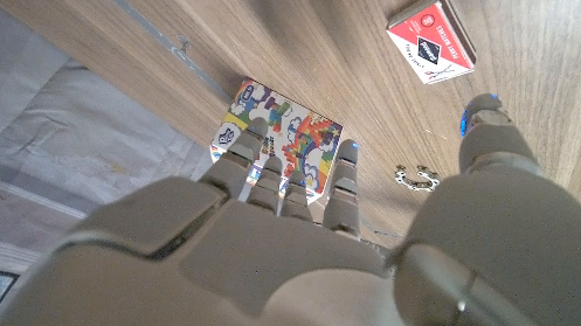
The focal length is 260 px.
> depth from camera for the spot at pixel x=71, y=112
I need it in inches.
18.5 in
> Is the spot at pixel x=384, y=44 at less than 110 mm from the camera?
no
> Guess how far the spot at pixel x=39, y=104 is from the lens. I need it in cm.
44.3 cm
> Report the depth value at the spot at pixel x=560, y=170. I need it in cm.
22.3 cm
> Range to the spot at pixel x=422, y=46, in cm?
16.4 cm
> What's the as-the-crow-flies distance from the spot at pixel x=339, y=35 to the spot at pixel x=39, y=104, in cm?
48.3 cm
